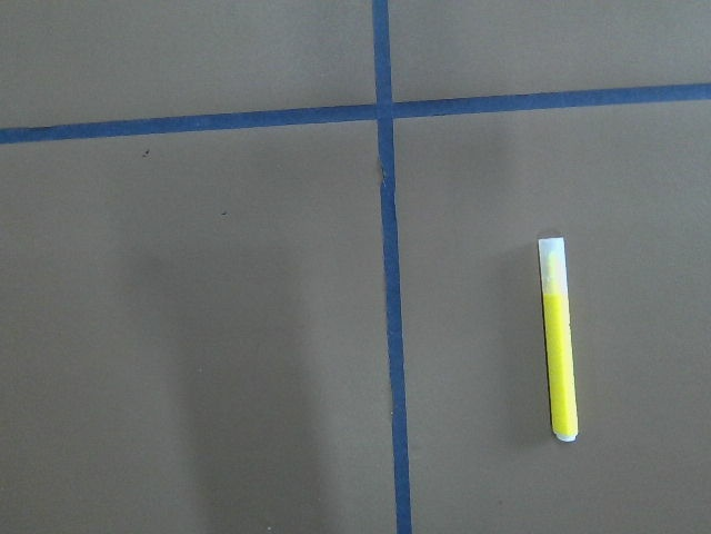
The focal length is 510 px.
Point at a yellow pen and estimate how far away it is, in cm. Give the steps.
Location: (551, 249)
Endpoints: (551, 238), (565, 440)
Size in the image = sqrt((565 - 551)^2 + (440 - 238)^2) = 202 px
Physical size: about 13.3 cm
Depth = focal length * physical size / size in the image = 510 * 13.3 / 202 = 33.6 cm
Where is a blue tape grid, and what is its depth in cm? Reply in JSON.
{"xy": [386, 110], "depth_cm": 33.4}
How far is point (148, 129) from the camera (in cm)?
33.9
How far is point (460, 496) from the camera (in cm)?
35.0
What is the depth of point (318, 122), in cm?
33.6
